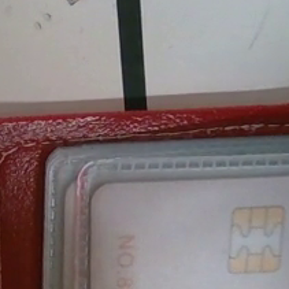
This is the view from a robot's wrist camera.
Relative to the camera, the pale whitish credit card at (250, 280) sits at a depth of 9.2 centimeters.
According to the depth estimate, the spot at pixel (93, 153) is 8.4 centimeters from the camera.
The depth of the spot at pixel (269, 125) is 9.8 centimeters.
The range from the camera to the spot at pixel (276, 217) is 9.2 centimeters.
